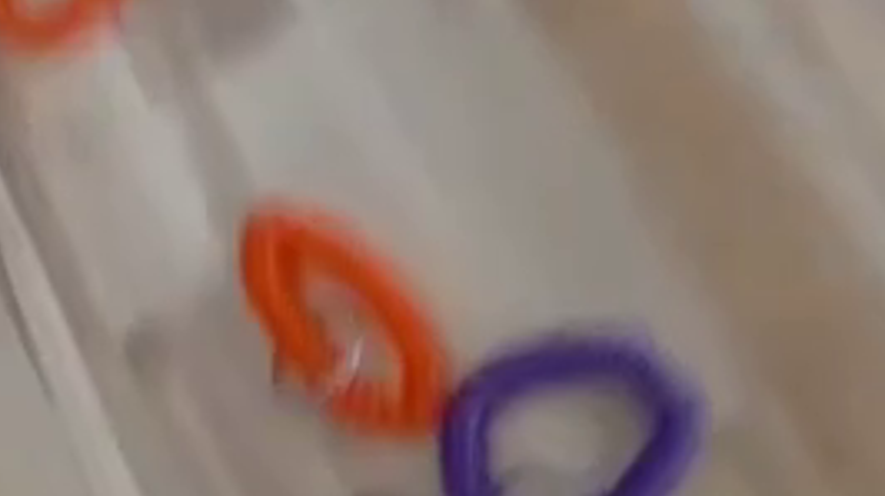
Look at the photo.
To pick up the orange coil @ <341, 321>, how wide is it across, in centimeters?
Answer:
Roughly 3.5 cm.
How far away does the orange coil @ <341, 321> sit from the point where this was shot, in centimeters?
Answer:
Roughly 24.8 cm.
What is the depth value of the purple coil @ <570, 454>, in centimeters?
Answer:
Roughly 23.0 cm.
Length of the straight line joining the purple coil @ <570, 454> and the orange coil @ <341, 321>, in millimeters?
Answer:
Roughly 60 mm.
